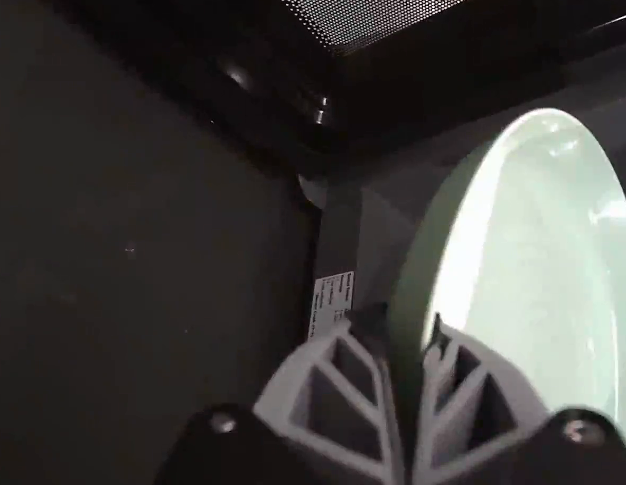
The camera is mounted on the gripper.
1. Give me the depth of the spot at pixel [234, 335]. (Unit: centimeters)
27.4 centimeters.
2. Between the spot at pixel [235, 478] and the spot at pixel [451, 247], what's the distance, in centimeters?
7.1 centimeters.
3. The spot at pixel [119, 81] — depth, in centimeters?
25.1 centimeters.
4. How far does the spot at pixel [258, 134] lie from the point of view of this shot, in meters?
0.292 meters.
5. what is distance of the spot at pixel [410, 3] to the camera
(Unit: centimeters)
21.9 centimeters.
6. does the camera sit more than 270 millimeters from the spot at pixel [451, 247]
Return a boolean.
False
